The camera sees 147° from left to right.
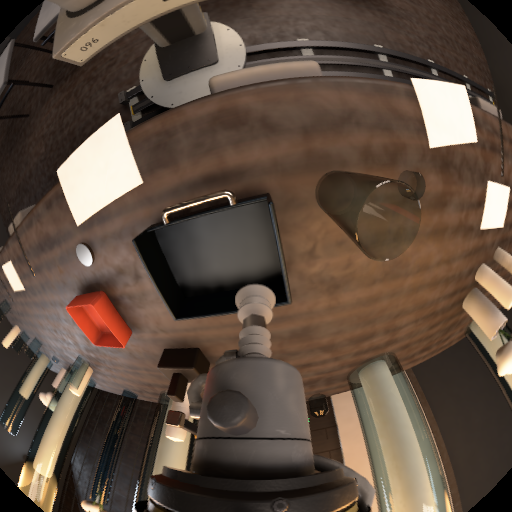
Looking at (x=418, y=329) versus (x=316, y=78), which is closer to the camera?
(x=316, y=78)

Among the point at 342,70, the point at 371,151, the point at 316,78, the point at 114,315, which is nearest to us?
the point at 316,78

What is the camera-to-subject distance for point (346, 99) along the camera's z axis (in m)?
0.19

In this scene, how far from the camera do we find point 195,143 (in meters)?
0.22

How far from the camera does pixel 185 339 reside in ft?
1.27

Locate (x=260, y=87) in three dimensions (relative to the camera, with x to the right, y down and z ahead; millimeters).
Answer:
(6, -209, 186)

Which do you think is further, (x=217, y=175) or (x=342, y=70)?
(x=342, y=70)

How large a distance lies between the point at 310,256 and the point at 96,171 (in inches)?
14.36

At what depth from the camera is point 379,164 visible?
0.741 ft

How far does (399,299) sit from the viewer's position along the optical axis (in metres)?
0.34

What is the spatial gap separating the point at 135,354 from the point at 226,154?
1.769 feet

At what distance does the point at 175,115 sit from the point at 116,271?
0.28 m

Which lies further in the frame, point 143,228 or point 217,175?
point 143,228

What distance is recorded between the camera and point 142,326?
376 millimetres

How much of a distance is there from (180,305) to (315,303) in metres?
0.23

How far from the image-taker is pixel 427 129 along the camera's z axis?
0.613 ft

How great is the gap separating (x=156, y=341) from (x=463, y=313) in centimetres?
93.5

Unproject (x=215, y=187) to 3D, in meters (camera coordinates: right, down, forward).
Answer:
(-0.053, -0.090, 0.248)

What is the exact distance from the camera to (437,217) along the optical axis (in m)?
0.26

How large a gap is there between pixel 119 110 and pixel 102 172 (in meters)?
0.98

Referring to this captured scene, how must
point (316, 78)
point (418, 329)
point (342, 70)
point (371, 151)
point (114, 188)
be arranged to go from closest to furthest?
point (316, 78), point (371, 151), point (114, 188), point (418, 329), point (342, 70)

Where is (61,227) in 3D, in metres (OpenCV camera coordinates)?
(-0.393, -0.058, 0.265)

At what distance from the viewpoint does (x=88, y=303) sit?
11.46 inches
